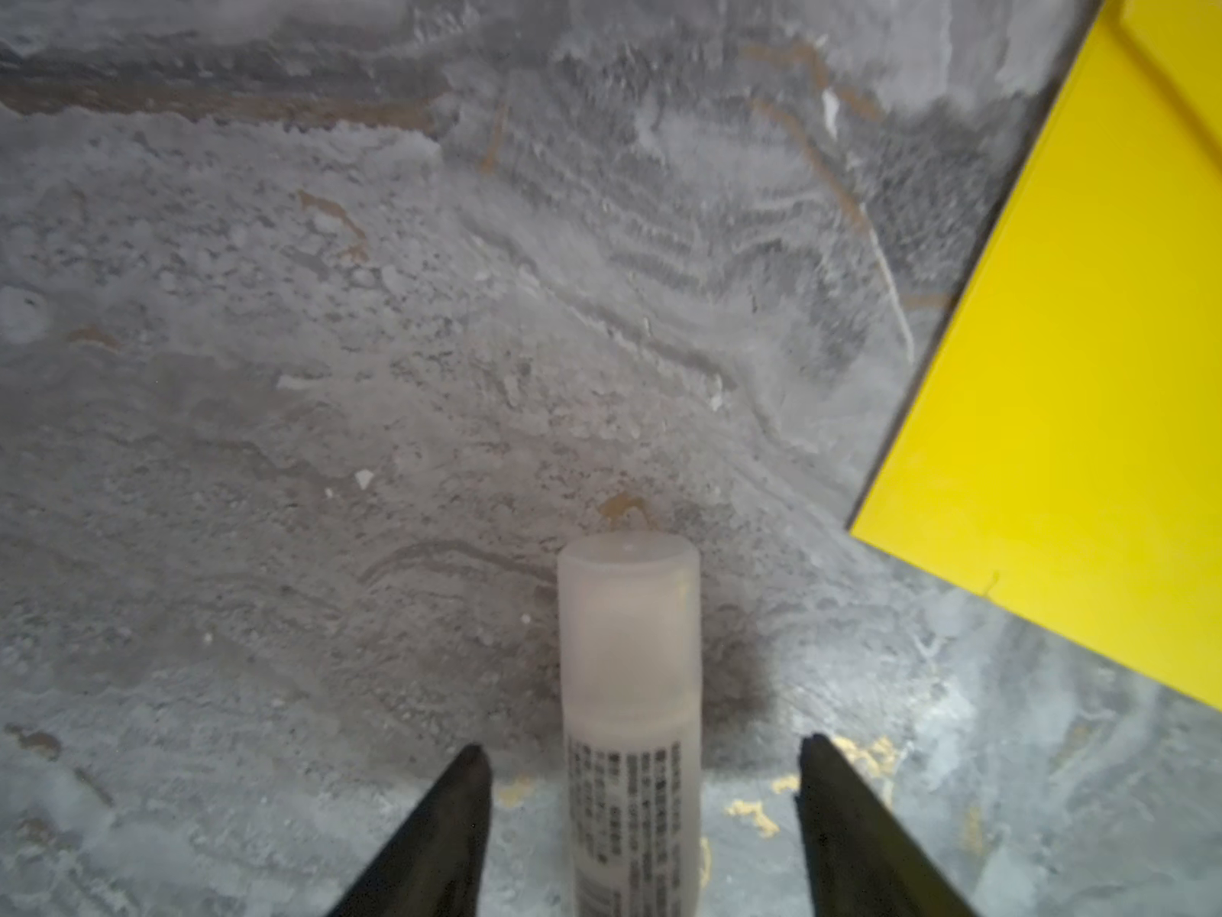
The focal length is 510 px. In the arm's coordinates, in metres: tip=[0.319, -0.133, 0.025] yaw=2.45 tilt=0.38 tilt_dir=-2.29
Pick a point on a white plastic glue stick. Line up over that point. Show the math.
White plastic glue stick: pixel (620, 854)
Spot straight below the gripper: (639, 770)
Gap right in the image ≈ -0.003 m
Gap up in the image ≈ -0.006 m
Image right, in the arm's axes = (cos(yaw), sin(yaw)) = (cos(2.45), sin(2.45)) = (-0.770, 0.638)
Image up, in the arm's axes = (-sin(yaw), cos(yaw)) = (-0.638, -0.770)
Move = gap right * image right + gap up * image up = -0.003 * (-0.770, 0.638) + (-0.006) * (-0.638, -0.770) = (0.006, 0.003) m
Target = tip + move = (0.319, -0.133) + (0.006, 0.003) = (0.325, -0.130) m
Distance to move = sqrt(0.006^2 + 0.003^2) = 0.007 m
Lined up to begin with (within 0.02 m)? 0.007 < 0.02, so yes
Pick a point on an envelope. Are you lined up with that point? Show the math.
Envelope: pixel (1134, 472)
Spot straight below the gripper: (639, 770)
Gap right in the image ≈ 0.101 m
Gap up in the image ≈ 0.049 m
Image right, in the arm's axes = (cos(yaw), sin(yaw)) = (cos(2.45), sin(2.45)) = (-0.770, 0.638)
Image up, in the arm's axes = (-sin(yaw), cos(yaw)) = (-0.638, -0.770)
Move = gap right * image right + gap up * image up = 0.101 * (-0.770, 0.638) + 0.049 * (-0.638, -0.770) = (-0.109, 0.027) m
Target = tip + move = (0.319, -0.133) + (-0.109, 0.027) = (0.210, -0.106) m
Distance to move = sqrt((-0.109)^2 + 0.027^2) = 0.112 m
Lined up (within 0.02 m)? 0.112 >= 0.02, so no
